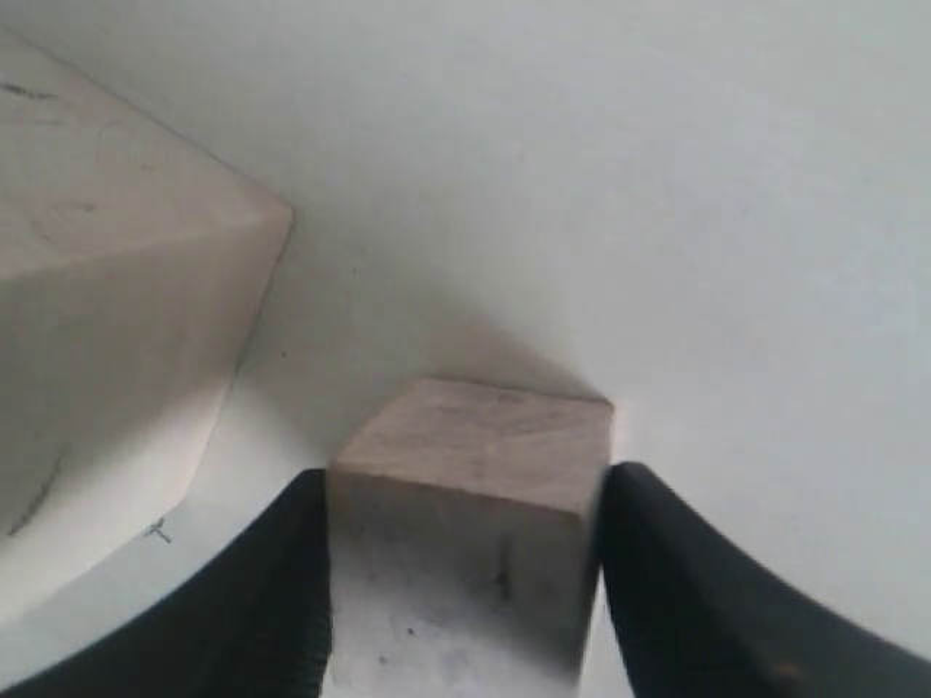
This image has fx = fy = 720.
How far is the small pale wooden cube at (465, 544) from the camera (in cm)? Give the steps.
True size ≈ 3.7 cm
Opposite edges: (330, 528), (589, 559)
Apparent size = √((589 - 330)² + (559 - 528)²) = 261 px
Depth = focal length · true size / apparent size = 720 · 3.7 / 261 = 10.2 cm
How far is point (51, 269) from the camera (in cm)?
9.2
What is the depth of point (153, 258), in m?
0.110
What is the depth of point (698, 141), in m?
0.114
